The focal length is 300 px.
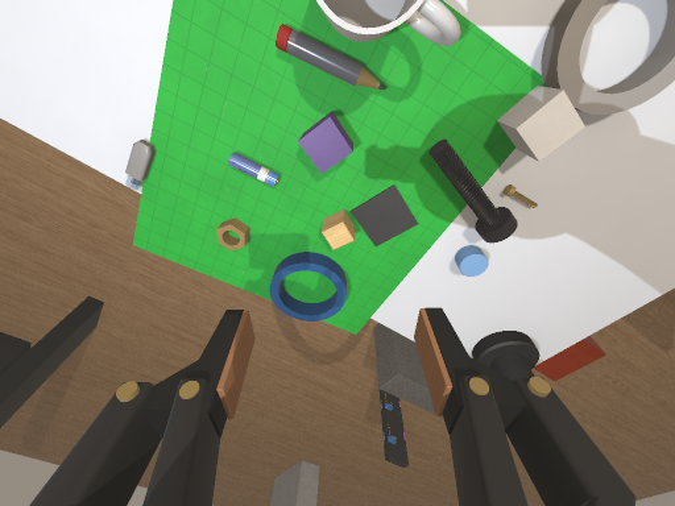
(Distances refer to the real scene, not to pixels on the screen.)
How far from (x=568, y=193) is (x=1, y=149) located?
191.6cm

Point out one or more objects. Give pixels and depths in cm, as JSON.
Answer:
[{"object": "battery", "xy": [253, 169], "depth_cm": 30.3}, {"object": "nut", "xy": [231, 240], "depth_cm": 35.9}, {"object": "block", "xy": [326, 142], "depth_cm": 26.4}, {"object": "tile", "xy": [384, 216], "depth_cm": 33.8}, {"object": "marker", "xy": [324, 58], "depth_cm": 24.4}, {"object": "bolt", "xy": [473, 195], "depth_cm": 29.4}]

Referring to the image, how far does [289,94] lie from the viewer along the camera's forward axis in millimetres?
276

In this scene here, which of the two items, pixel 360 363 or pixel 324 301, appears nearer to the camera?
pixel 324 301

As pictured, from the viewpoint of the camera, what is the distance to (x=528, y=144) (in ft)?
0.83

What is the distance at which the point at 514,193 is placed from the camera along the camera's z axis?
0.31 meters

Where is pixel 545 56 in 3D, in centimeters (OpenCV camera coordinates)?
(17.4, -16.5, 24.7)

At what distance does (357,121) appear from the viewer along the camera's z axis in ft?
0.94

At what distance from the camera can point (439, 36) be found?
20.9 cm

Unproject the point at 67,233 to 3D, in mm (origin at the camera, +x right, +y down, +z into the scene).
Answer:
(-1322, -94, 1449)

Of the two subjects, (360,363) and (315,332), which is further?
(360,363)

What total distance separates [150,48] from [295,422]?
2604 millimetres

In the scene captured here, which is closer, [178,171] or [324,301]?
[178,171]

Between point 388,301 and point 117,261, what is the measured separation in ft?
5.40

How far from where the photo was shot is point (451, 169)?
28.2 cm

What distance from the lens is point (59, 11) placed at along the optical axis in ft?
0.82

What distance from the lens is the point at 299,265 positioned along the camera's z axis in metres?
0.35

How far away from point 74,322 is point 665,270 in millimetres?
2162
